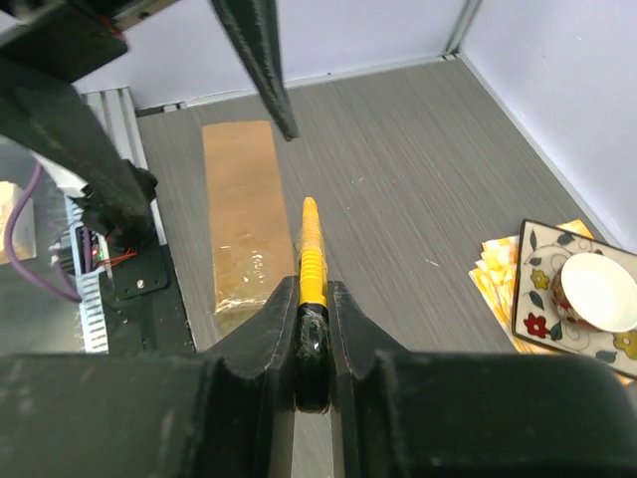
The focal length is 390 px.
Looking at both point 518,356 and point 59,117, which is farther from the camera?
point 59,117

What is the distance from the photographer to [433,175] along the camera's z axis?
0.703 metres

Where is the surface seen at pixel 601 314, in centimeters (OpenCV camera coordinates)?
(38.3, 10.3, 52.5)

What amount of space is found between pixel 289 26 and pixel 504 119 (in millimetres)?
469

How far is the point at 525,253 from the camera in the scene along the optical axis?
61.9 cm

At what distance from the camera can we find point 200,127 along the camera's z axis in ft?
2.269

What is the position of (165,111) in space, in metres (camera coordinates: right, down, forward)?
(-0.287, -0.237, 0.720)

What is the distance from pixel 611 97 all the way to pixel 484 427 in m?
0.807

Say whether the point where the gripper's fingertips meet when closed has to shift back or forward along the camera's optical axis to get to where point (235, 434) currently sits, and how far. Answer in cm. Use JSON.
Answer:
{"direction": "back", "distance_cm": 10.0}

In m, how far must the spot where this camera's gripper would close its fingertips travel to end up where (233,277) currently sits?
0.153

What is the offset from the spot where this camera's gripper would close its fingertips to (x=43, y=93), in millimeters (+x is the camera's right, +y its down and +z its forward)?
(-124, -85, 27)

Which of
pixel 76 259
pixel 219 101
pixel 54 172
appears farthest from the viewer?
pixel 219 101

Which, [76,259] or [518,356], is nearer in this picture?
[518,356]

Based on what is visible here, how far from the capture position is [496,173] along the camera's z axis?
0.724 meters

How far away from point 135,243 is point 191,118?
27.3 centimetres

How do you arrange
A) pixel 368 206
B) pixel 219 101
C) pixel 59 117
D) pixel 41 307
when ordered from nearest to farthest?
pixel 59 117 < pixel 41 307 < pixel 368 206 < pixel 219 101

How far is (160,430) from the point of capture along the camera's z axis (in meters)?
0.030

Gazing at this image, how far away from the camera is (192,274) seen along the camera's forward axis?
1.840 feet

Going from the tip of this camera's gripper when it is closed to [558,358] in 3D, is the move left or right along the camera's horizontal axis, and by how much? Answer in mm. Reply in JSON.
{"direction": "right", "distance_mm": 24}

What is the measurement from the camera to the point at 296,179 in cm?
66.2

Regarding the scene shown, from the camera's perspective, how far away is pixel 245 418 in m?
0.052

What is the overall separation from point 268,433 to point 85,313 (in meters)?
0.551

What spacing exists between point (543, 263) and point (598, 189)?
0.690 feet

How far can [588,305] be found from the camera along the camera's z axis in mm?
527

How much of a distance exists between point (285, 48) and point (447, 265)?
1.694ft

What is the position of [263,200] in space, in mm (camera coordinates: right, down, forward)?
(-47, -31, 325)

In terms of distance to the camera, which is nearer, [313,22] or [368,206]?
[368,206]
